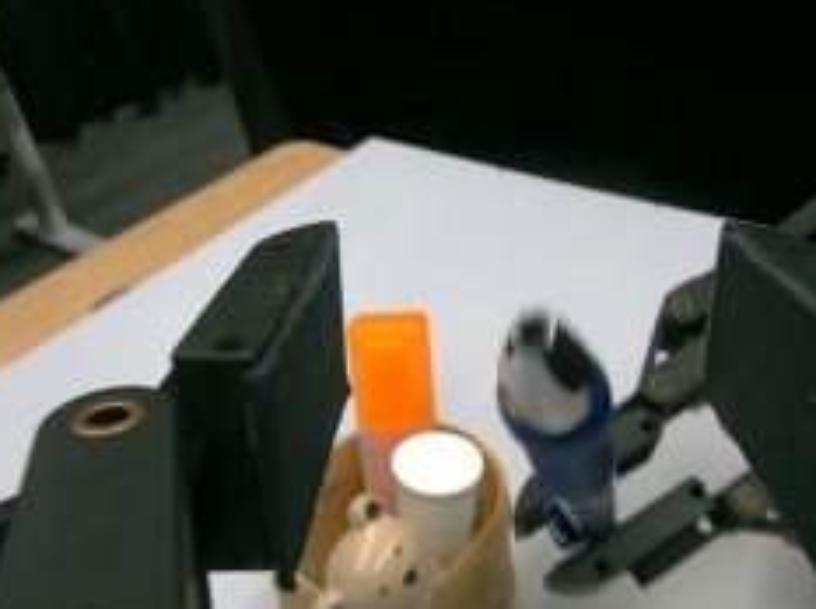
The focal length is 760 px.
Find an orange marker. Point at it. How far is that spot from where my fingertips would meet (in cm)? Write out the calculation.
Where the fingertips would meet: at (539, 332), depth ≈ 11.2 cm
Orange marker: at (393, 383), depth ≈ 24.0 cm
Forward = object depth - fingertip depth = 24.0 - 11.2 = 12.8 cm
Right of the fingertips ≈ -3.4 cm
Down from the fingertips ≈ 1.8 cm
Straight-line distance = √(forward² + right² + down²) = √(12.8² + (-3.4)² + 1.8²) = 13.4 cm
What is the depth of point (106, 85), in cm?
226.0
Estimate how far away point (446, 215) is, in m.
0.54
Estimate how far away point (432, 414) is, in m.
0.25
